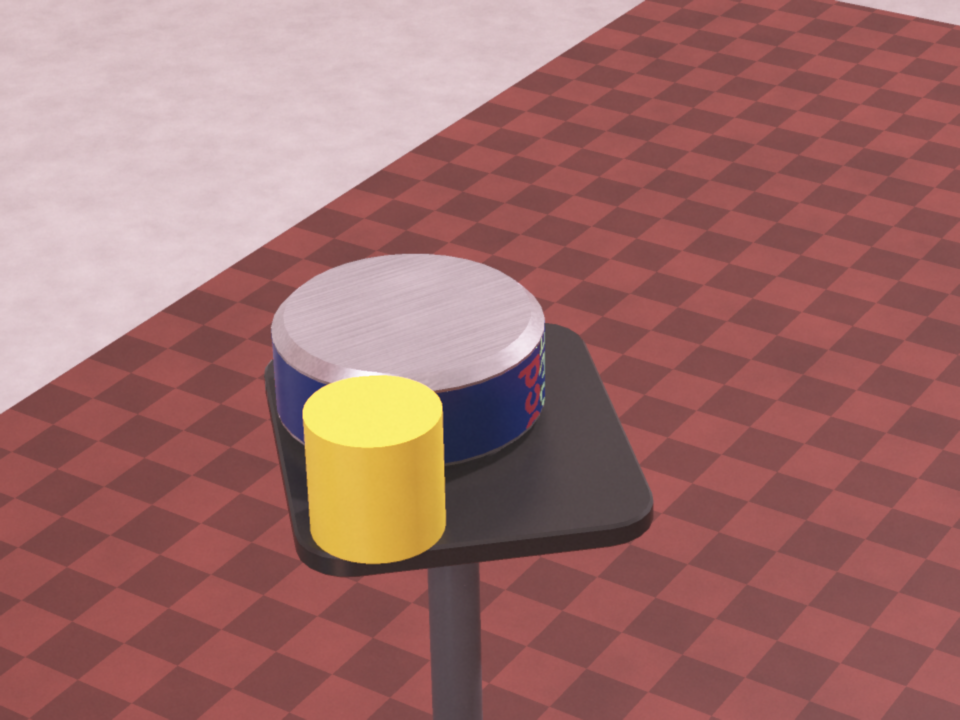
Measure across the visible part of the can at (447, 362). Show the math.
Actual span ~ 8.3 cm
Opposite edges: (273, 362), (544, 362)
Span in the image = 544 - 273 = 271 px
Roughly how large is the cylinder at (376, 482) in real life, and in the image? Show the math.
Actual span ~ 5.5 cm
Opposite edges: (370, 375), (381, 562)
Span in the image = sqrt((381 - 370)**2 + (562 - 375)**2) = 187 px
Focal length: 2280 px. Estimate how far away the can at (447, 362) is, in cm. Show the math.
Distance = focal length * actual span / span in the image = 2280 * 8.3 / 271 = 69.8 cm
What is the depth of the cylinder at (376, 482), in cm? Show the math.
Distance = focal length * actual span / span in the image = 2280 * 5.5 / 187 = 67.1 cm
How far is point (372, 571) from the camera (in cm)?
65.8
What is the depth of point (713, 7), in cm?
158.7
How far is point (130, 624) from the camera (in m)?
0.979
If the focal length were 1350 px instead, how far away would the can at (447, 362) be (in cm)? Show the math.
Distance = focal length * actual span / span in the image = 1350 * 8.3 / 271 = 41.3 cm
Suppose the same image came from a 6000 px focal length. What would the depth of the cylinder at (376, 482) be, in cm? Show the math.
Distance = focal length * actual span / span in the image = 6000 * 5.5 / 187 = 176.5 cm
